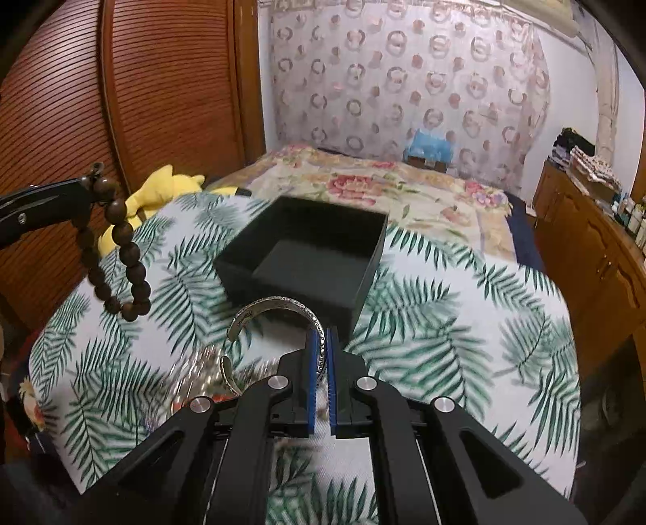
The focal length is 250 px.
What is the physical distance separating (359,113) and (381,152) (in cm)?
38.5

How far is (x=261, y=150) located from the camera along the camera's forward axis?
7.093 ft

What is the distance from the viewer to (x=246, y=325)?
0.224 metres

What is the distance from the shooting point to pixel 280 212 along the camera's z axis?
28.7 centimetres

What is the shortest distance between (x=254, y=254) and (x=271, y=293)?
82mm

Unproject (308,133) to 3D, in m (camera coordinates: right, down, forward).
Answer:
(-0.117, -1.258, 1.994)

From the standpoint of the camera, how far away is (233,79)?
96.4 centimetres

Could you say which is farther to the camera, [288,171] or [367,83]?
[367,83]

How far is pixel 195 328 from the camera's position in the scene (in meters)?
0.221

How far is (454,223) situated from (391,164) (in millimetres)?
572

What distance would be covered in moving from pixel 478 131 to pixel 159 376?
7.060 ft

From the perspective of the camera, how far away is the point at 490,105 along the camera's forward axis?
1.199 m

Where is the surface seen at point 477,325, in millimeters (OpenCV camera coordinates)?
(155, 53, 210)

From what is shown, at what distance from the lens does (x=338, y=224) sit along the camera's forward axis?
27.5 cm

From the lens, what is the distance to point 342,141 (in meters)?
1.939

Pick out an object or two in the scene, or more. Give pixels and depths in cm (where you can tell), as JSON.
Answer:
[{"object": "silver bangle", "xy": [279, 309]}, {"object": "wooden bead bracelet", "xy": [121, 259]}, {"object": "black box", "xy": [307, 250], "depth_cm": 29.5}]

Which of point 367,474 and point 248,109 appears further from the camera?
point 248,109
